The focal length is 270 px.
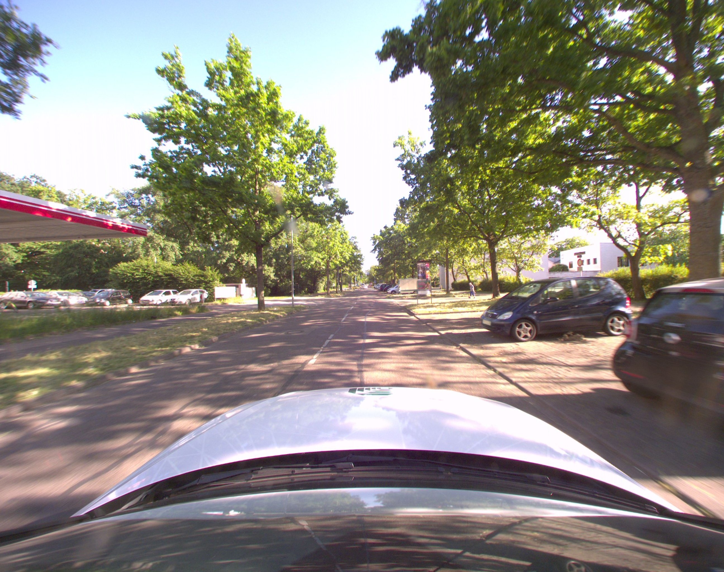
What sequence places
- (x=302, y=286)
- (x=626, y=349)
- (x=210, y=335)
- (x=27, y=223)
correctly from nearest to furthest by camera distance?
(x=626, y=349) < (x=210, y=335) < (x=27, y=223) < (x=302, y=286)

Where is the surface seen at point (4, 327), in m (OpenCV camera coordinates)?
(-12.31, 1.44, 9.19)

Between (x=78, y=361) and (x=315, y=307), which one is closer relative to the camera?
(x=78, y=361)

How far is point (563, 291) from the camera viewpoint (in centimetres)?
863

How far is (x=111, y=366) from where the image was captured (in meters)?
5.80

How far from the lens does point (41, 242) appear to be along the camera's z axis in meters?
17.4

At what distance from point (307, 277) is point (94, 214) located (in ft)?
160

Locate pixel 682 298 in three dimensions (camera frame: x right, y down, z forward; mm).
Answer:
(3669, 164, 3151)

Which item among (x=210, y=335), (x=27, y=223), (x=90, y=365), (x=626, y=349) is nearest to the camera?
(x=626, y=349)

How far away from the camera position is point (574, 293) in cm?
704

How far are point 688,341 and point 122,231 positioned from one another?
2147cm

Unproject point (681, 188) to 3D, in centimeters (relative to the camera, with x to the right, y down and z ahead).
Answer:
(894, -268, 769)

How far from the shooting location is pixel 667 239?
152ft

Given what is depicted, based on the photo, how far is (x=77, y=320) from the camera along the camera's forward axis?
11.3 m

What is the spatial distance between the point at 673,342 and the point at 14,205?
19.6 m

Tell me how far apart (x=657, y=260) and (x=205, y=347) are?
24.4 meters

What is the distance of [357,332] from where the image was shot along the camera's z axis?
907 cm

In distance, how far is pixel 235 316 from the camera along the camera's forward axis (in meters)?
14.1

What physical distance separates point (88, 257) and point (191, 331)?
53.2 m

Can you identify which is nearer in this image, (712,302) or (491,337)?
(712,302)

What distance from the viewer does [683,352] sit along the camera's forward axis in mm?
2737

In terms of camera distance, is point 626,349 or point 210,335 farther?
point 210,335

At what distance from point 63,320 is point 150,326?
266cm
